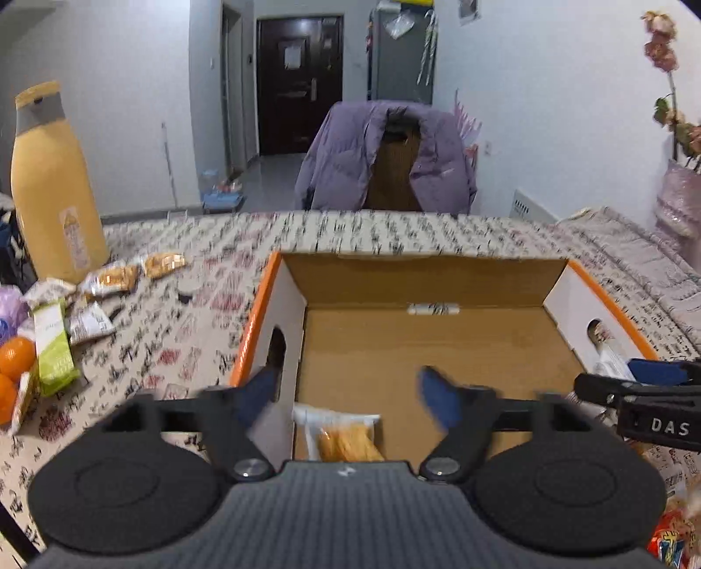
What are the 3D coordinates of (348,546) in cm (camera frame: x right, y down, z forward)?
(0.0, 3.8, 3.8)

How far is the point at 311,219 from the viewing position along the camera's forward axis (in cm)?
54.5

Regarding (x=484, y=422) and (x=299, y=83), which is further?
(x=299, y=83)

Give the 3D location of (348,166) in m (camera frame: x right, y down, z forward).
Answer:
(0.002, -0.406, 1.011)

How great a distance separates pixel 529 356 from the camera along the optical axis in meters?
0.285

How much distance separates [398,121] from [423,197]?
272 mm

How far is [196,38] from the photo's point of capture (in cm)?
180.4

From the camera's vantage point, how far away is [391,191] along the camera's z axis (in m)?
1.085

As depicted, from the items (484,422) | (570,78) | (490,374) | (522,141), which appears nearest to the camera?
(484,422)

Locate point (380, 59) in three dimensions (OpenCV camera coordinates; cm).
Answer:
(27.8, -199.2, 228.0)

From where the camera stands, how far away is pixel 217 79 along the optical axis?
2470mm

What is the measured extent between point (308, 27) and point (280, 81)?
882mm

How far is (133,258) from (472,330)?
47.9 centimetres

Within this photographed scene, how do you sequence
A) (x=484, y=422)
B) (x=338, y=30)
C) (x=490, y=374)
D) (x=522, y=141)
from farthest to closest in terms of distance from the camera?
(x=338, y=30), (x=522, y=141), (x=490, y=374), (x=484, y=422)

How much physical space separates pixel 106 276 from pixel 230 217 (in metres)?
0.257

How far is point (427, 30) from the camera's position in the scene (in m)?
2.091

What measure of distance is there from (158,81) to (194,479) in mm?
2812

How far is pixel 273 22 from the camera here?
317.4 cm

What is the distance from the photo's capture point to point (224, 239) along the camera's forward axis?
47.8 centimetres

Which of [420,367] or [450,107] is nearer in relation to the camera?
[420,367]

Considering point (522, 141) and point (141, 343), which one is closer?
point (141, 343)

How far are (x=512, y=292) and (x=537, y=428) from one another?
300 millimetres

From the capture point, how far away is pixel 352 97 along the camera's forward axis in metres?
3.922
